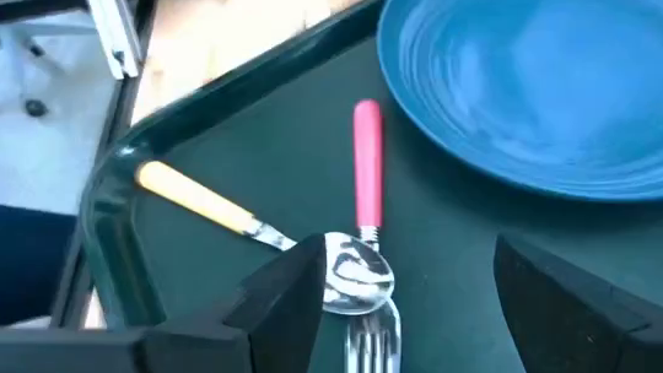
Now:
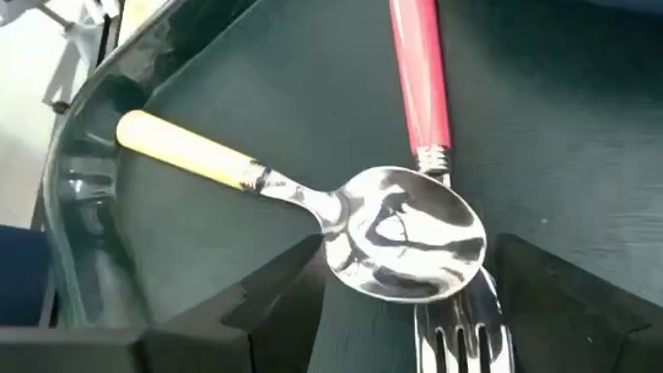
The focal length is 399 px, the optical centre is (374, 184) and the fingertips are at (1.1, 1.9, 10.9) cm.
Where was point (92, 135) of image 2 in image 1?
[116, 173]
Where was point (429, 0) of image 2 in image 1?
[379, 130]
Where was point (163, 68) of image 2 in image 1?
[180, 133]
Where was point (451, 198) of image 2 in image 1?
[378, 258]
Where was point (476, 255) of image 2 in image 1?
[387, 292]
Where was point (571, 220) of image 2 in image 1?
[443, 279]
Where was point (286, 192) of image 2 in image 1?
[272, 239]
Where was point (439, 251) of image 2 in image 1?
[370, 285]
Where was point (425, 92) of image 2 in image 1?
[371, 189]
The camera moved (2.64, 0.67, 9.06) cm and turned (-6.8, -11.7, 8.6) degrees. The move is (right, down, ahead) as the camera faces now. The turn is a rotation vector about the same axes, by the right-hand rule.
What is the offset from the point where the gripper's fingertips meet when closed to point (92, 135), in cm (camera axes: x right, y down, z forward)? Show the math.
Match in image 1: (116, 173)
Lens distortion: small
With the camera's turn undone = (116, 173) rotated by (6.8, 11.7, -8.6) degrees = (216, 158)
Parallax in x = 216 - 92 = 124 px
Pixels from centre = 216 - 374 = -158 px
Depth = (focal length * move right - pixels from centre * move ahead) / parallax = (399 * 2.64 - (-158) * 9.06) / 124 = (1053.36 - (-1431.48)) / 124 = 2484.84 / 124 = 20.0 cm
Right of the camera: about -14.3 cm
Down from the camera: about -2.5 cm
Offset = (right, down, depth) - fingertips = (-14.3, -2.5, 20.0) - (1.1, 1.9, 10.9) = (-15.4, -4.4, 9.1) cm
Between the fingers? no
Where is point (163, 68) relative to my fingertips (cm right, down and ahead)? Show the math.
Match in image 1: (180, 133)
Lens distortion: small
With the camera's turn undone = (180, 133) rotated by (6.8, 11.7, -8.6) degrees = (262, 112)
Parallax in x = 262 - 163 = 99 px
Pixels from centre = 262 - 374 = -112 px
Depth = (focal length * move right - pixels from centre * move ahead) / parallax = (399 * 2.64 - (-112) * 9.06) / 99 = (1053.36 - (-1014.72)) / 99 = 2068.08 / 99 = 20.9 cm
Right of the camera = (x - centre x) * depth / focal length = (163 - 374) * 20.9 / 399 = -11.1 cm
Down from the camera = (y - centre y) * depth / focal length = (68 - 184) * 20.9 / 399 = -6.1 cm
Offset = (right, down, depth) - fingertips = (-11.1, -6.1, 20.9) - (1.1, 1.9, 10.9) = (-12.2, -8.0, 10.0) cm
Between the fingers? no
